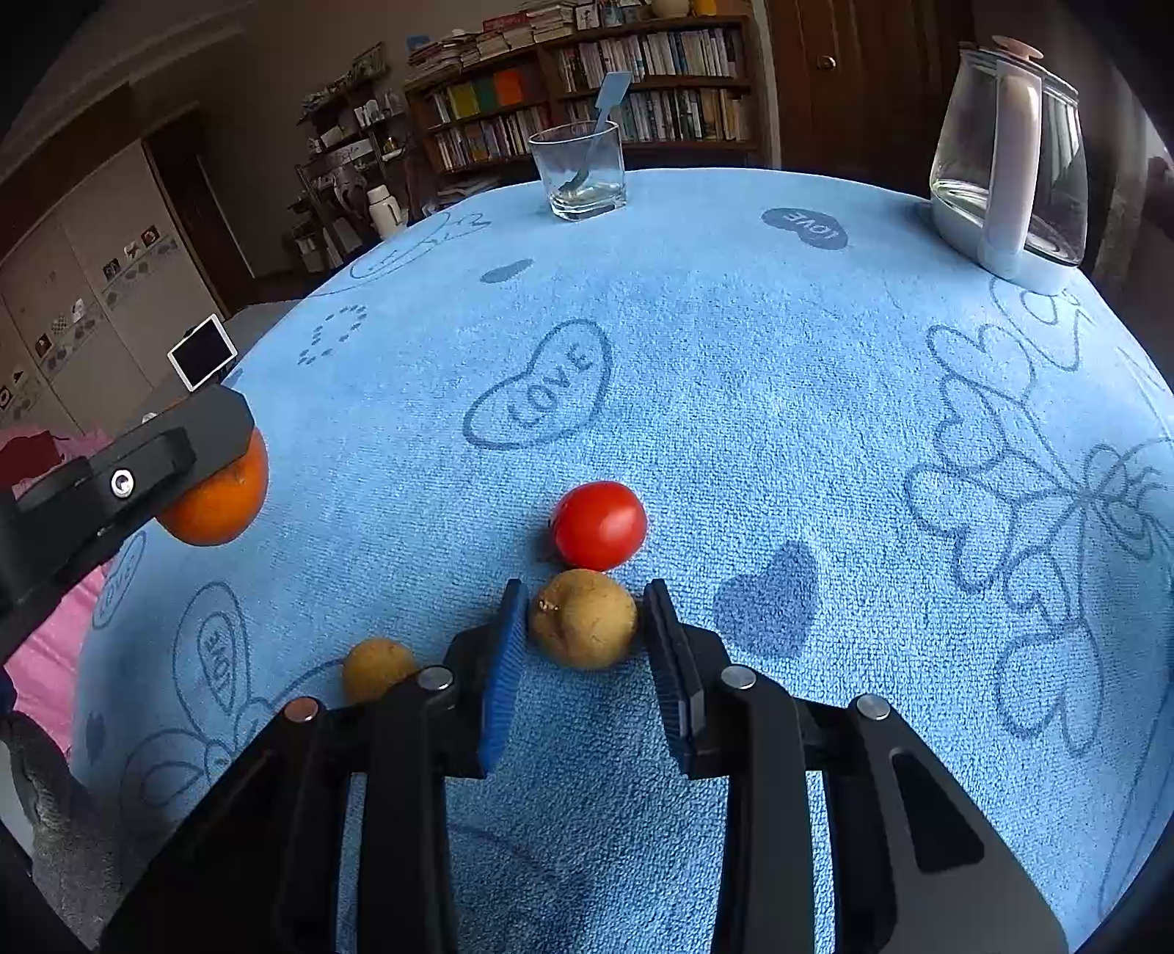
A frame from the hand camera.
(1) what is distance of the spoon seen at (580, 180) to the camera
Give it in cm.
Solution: approx. 30.8 cm
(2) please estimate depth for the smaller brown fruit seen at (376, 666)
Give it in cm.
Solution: approx. 10.7 cm
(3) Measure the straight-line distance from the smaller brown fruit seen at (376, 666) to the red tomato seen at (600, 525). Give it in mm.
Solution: approx. 74 mm
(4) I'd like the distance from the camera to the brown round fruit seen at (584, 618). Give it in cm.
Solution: approx. 10.5 cm
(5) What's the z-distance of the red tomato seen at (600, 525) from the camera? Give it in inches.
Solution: approx. 4.9 in
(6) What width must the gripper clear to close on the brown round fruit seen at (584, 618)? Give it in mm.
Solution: approx. 28 mm
